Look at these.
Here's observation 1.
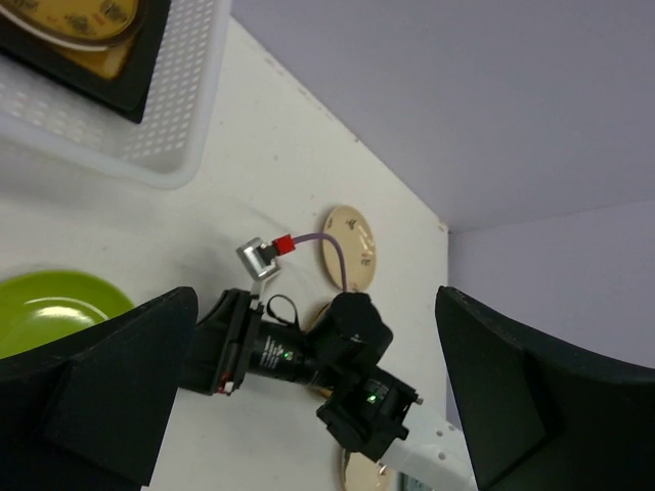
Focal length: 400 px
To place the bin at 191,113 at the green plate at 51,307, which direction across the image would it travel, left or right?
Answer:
left
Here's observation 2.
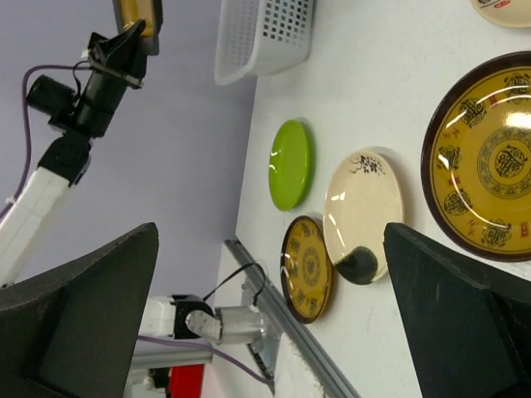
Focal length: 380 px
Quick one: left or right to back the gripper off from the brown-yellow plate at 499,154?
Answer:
left
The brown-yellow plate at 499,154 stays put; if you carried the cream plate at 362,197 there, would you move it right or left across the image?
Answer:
right
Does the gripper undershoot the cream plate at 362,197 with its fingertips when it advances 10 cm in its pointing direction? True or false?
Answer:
true
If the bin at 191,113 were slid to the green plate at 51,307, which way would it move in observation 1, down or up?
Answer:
down
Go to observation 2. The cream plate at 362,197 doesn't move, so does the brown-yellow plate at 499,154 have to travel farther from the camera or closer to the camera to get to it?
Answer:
farther
